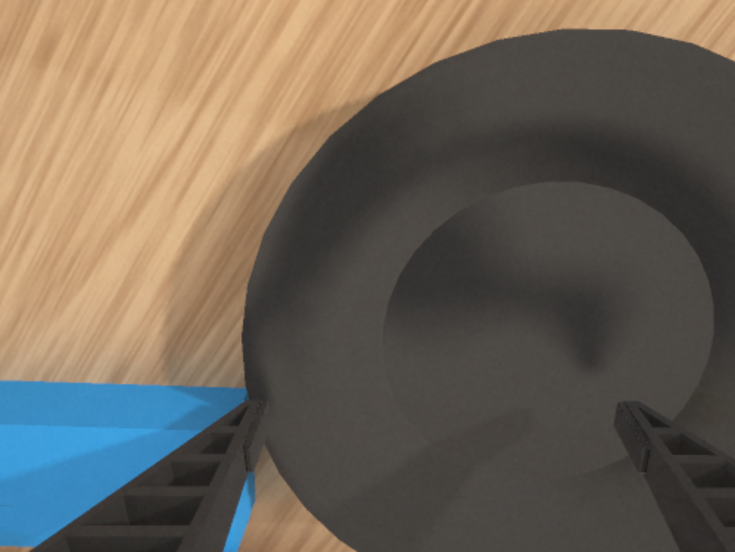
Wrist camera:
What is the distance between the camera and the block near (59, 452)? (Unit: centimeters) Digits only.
16.2
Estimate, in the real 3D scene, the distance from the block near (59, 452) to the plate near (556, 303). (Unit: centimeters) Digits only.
14.1
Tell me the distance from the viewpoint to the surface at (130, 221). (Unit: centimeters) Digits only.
16.0
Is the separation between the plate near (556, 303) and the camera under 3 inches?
no
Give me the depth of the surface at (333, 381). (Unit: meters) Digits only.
0.161
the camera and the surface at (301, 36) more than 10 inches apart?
no
